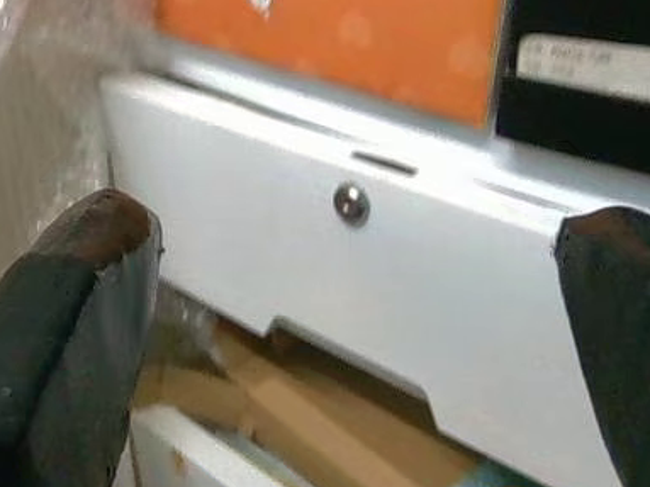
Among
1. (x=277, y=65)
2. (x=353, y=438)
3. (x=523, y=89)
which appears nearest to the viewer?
(x=523, y=89)

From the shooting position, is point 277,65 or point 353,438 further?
point 353,438

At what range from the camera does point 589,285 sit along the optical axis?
9.1 centimetres

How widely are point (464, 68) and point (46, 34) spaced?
9.02 inches

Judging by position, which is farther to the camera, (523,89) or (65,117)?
(65,117)

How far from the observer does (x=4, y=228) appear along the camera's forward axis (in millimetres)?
387

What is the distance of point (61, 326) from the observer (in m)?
0.065

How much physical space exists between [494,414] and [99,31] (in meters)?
0.290

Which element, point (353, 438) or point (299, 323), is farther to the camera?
point (353, 438)

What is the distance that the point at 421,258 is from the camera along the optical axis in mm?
306

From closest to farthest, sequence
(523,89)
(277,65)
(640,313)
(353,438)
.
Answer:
1. (640,313)
2. (523,89)
3. (277,65)
4. (353,438)

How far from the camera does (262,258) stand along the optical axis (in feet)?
1.242

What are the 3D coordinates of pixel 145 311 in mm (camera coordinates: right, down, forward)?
(-24, 9, 92)

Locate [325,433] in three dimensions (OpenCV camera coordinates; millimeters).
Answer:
(0, 133, 493)

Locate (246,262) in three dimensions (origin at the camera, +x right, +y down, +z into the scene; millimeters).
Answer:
(-44, 10, 388)

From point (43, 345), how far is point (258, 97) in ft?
1.020

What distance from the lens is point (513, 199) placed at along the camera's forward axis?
11.14 inches

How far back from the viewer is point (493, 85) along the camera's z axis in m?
0.268

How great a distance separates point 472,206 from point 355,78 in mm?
83

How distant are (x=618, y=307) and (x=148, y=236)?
5.9cm

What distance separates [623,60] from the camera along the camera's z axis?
22.2 centimetres

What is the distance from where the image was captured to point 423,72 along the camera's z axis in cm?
28.8

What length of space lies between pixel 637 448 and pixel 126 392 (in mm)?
60
